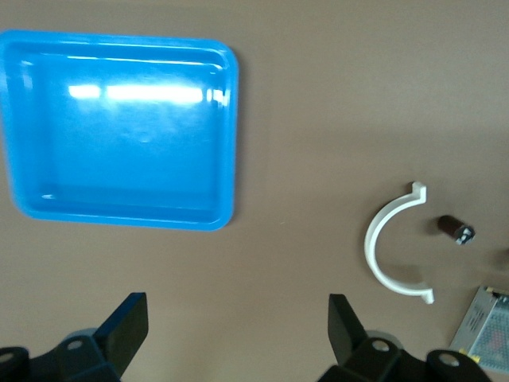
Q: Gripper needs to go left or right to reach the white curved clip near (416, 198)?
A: Looks like right.
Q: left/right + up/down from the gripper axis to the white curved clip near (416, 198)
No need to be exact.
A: It's 24 centimeters to the right and 3 centimeters up.
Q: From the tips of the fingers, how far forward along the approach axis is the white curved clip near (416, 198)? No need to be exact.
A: Roughly 29 centimeters.
